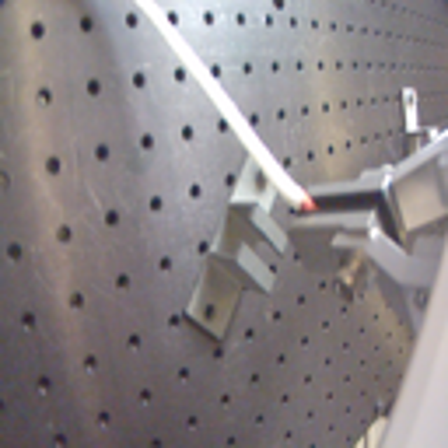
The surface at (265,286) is 0.028 m above the table.
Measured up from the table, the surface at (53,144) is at 0.000 m.
